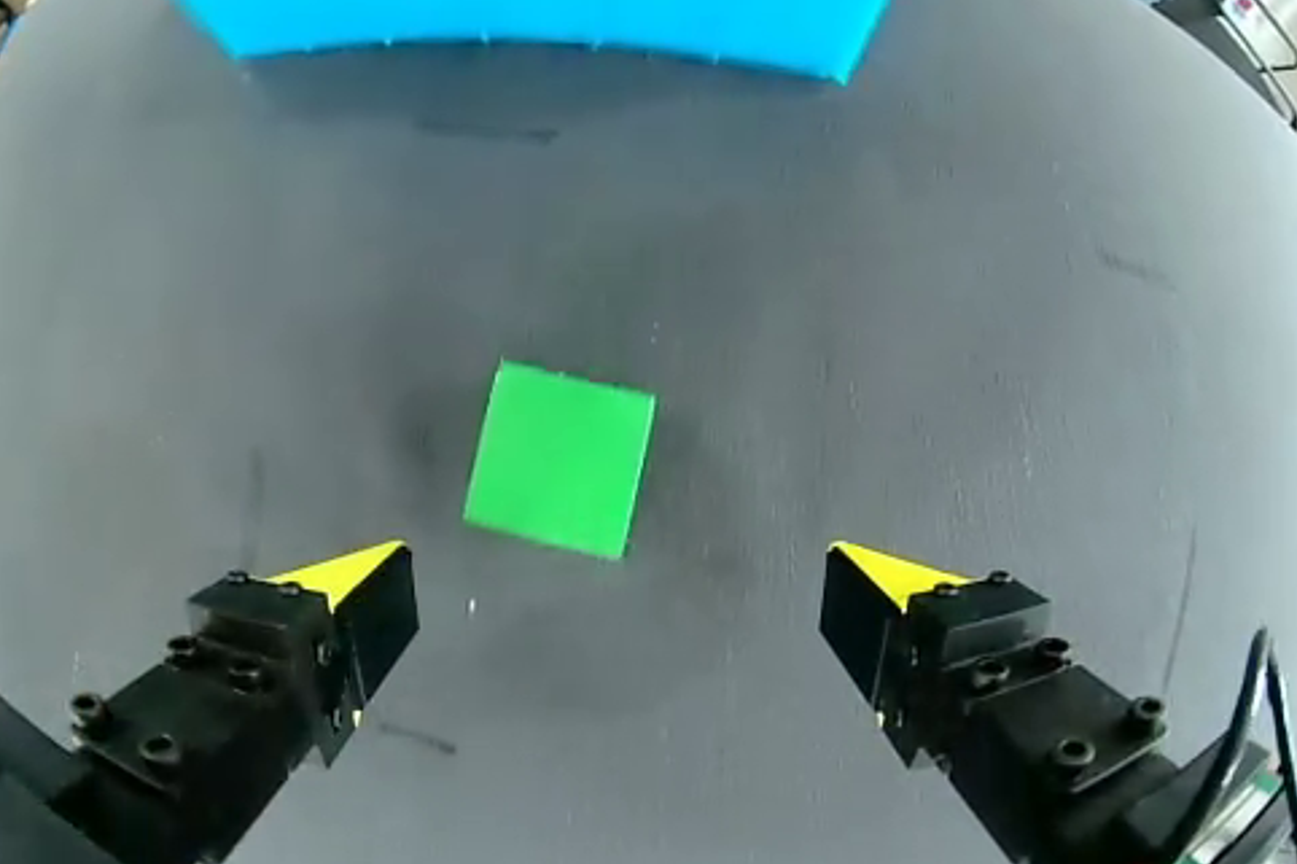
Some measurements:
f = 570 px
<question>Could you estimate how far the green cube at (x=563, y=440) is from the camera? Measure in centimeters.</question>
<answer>The depth is 9.7 cm.</answer>
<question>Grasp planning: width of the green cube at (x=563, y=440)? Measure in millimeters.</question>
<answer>It measures about 29 mm.</answer>
